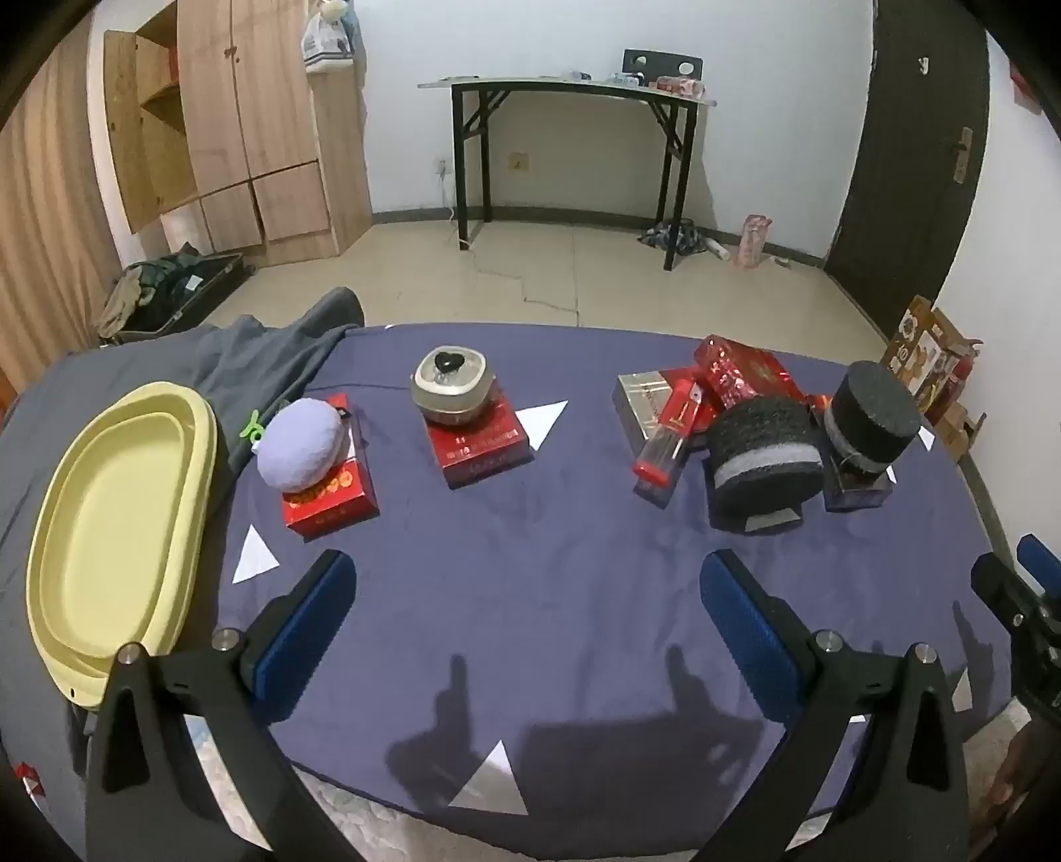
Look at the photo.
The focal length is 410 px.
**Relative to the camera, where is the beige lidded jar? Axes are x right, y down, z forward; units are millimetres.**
[-37, -26, 216]

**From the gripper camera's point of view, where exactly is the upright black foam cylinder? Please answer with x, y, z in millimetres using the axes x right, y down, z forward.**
[215, -14, 185]

